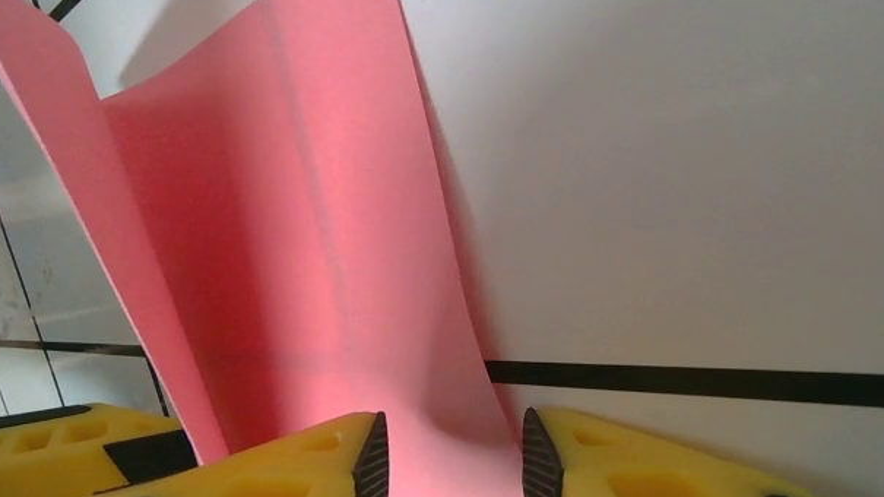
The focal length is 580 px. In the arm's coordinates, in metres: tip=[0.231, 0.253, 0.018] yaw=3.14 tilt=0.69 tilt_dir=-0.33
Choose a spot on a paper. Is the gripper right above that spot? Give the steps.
Paper: pixel (313, 249)
Going straight down, the gripper lands at: (483, 417)
Gap right in the picture ≈ -0.040 m
Gap up in the picture ≈ 0.024 m
Picture right, in the arm's axes = (cos(yaw), sin(yaw)) = (cos(3.14), sin(3.14)) = (-1.000, 0.002)
Picture up, in the arm's axes = (-sin(yaw), cos(yaw)) = (-0.002, -1.000)
Move = gap right * picture right + gap up * picture up = -0.040 * (-1.000, 0.002) + 0.024 * (-0.002, -1.000) = (0.040, -0.024) m
New position = tip + move = (0.231, 0.253) + (0.040, -0.024) = (0.271, 0.229) m
Distance to move = sqrt(0.040^2 + (-0.024)^2) = 0.047 m
Lined up (within 0.02 m)? 0.047 >= 0.02, so no
